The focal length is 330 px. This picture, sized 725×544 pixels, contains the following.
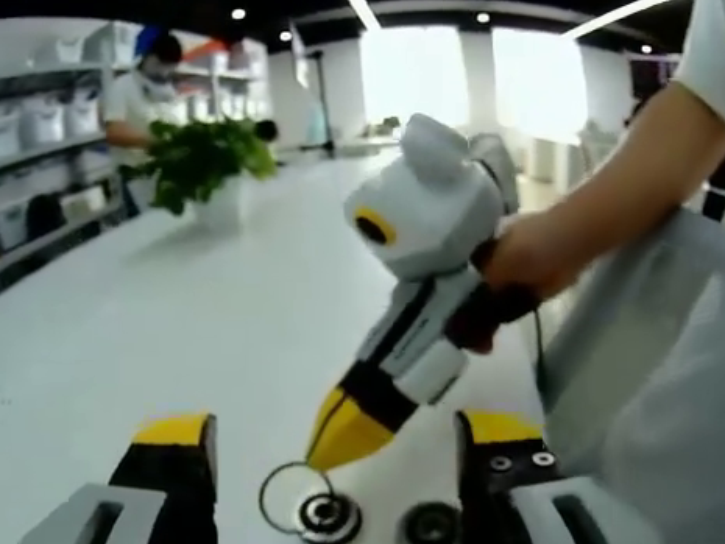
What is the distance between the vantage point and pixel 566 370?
256mm

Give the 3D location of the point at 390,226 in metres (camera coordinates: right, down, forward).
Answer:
(0.015, -0.023, 0.170)

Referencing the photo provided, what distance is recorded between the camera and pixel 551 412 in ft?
0.841

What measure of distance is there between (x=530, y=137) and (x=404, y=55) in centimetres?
232.1

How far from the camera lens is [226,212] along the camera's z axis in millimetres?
745

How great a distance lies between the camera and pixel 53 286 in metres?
0.524

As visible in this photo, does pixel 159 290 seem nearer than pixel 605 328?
No

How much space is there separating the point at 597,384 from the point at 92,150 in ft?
10.515

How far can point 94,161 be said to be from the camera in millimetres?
1998

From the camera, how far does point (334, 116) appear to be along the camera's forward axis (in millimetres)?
4887

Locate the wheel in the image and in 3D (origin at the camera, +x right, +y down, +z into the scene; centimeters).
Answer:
(331,518), at (-1.4, 14.7, 15.7)

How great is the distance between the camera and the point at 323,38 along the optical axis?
4.386 m

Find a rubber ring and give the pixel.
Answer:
(278,491)

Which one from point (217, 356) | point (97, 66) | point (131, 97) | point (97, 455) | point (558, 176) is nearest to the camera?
point (97, 455)

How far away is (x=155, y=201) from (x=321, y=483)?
2.393ft

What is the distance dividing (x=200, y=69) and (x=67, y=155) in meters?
1.586

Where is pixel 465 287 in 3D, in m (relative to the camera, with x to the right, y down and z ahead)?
(0.050, 0.008, 0.155)

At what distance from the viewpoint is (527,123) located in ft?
14.192

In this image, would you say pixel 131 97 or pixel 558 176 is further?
pixel 558 176
